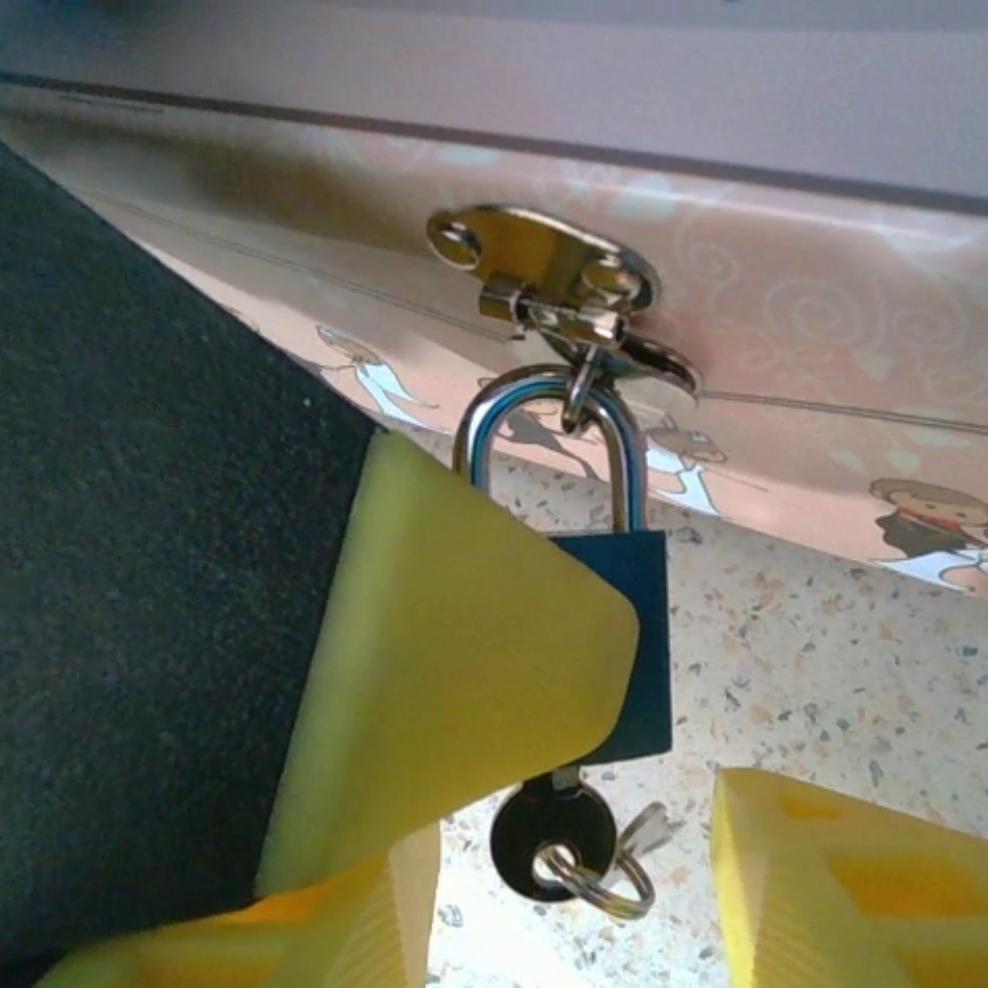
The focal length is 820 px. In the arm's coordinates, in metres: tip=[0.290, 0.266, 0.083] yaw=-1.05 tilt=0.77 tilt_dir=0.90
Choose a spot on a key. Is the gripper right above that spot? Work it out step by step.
Key: at (555, 835)
Where the gripper would land: (573, 808)
Offset right in the image: about 0.000 m
Offset up in the image: about -0.002 m
Image right, in the arm's axes = (cos(yaw), sin(yaw)) = (cos(-1.05), sin(-1.05)) = (0.498, -0.867)
Image up, in the arm's axes = (-sin(yaw), cos(yaw)) = (0.867, 0.498)
Move = offset right * image right + offset up * image up = 0.000 * (0.498, -0.867) + (-0.002) * (0.867, 0.498) = (-0.002, -0.001) m
Target = tip + move = (0.290, 0.266) + (-0.002, -0.001) = (0.288, 0.265) m
Length of the move = sqrt((-0.002)^2 + (-0.001)^2) = 0.002 m
Lined up (within 0.02 m)? 0.002 < 0.02, so yes
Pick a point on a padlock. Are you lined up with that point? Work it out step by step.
Padlock: at (652, 648)
Where the gripper would land: (573, 808)
Offset right in the image: about 0.012 m
Offset up in the image: about 0.017 m
Image right, in the arm's axes = (cos(yaw), sin(yaw)) = (cos(-1.05), sin(-1.05)) = (0.498, -0.867)
Image up, in the arm's axes = (-sin(yaw), cos(yaw)) = (0.867, 0.498)
Move = offset right * image right + offset up * image up = 0.012 * (0.498, -0.867) + 0.017 * (0.867, 0.498) = (0.021, -0.002) m
Target = tip + move = (0.290, 0.266) + (0.021, -0.002) = (0.311, 0.264) m
Length of the move = sqrt(0.021^2 + (-0.002)^2) = 0.021 m
Lined up (within 0.02 m)? 0.021 >= 0.02, so no
